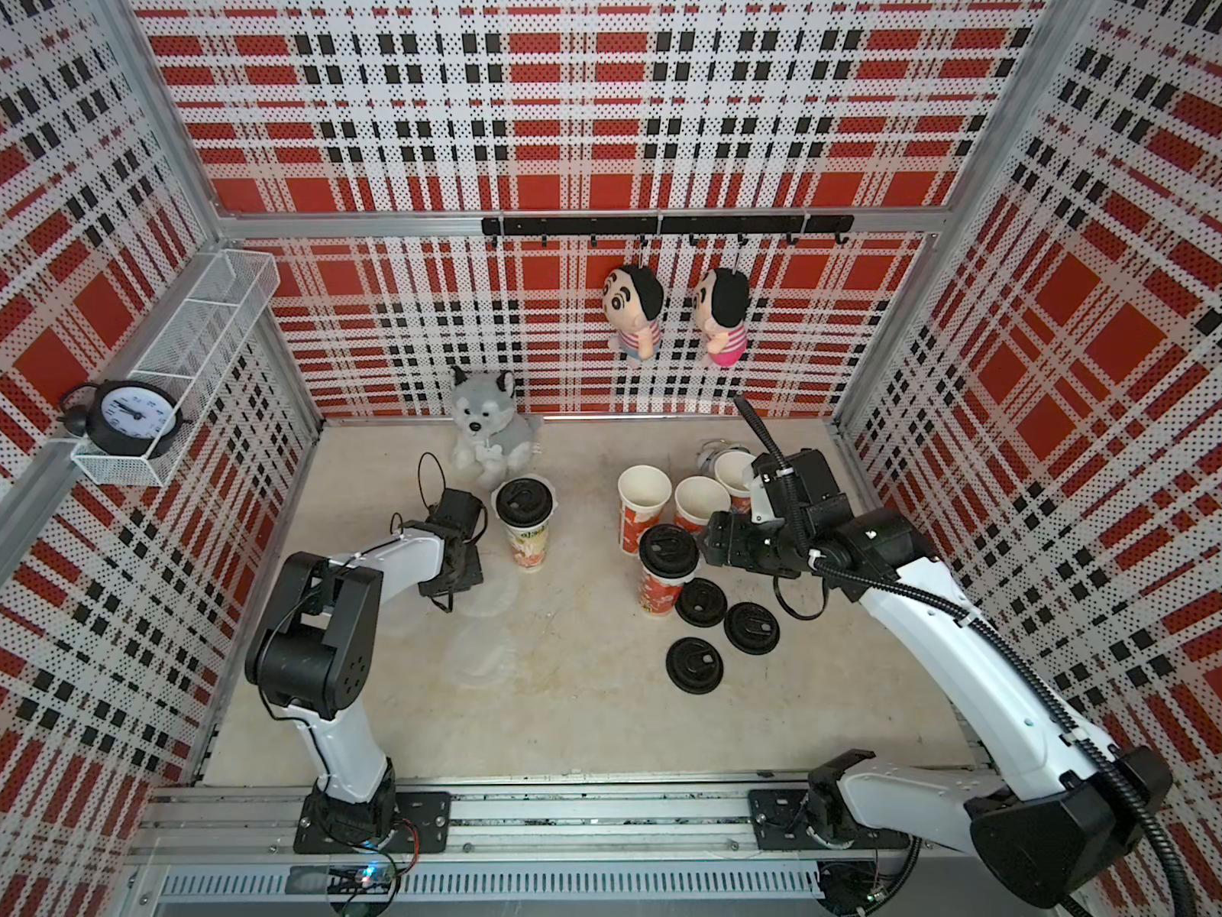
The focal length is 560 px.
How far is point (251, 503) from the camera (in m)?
1.042
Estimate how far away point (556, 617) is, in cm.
94.0
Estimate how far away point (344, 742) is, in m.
0.561
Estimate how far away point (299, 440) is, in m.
1.239
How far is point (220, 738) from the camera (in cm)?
82.6
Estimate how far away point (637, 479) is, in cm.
91.8
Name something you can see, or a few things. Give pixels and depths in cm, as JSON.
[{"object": "red paper cup front", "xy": [657, 594], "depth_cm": 86.8}, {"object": "white wire basket shelf", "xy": [145, 430], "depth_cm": 65.4}, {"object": "black round clock", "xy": [129, 419], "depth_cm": 65.3}, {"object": "grey white husky plush", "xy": [493, 436], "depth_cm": 104.4}]
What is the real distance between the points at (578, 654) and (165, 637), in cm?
61.0
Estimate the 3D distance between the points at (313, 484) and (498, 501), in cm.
48.2
